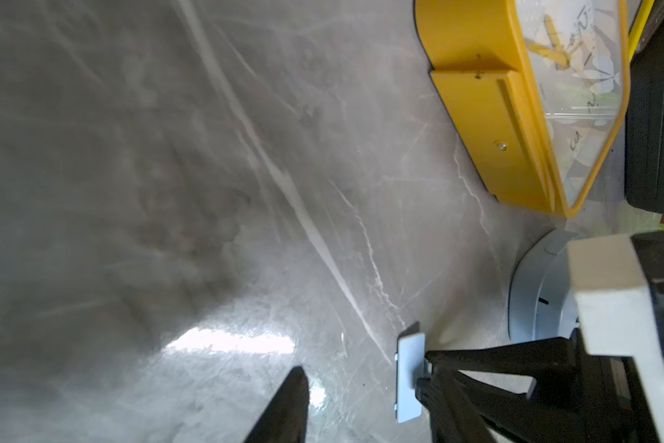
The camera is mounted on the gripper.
In the gripper's frame, the yellow clock at (x=512, y=92) sits relative to its pointing line, up or down, at 73 millimeters up.
Moving straight along its axis, the tool tip reaches the level of the yellow clock at (x=512, y=92) after 61 millimeters.
Relative to the jaws, the side-to-side position of the yellow clock at (x=512, y=92) is 55 millimeters right.
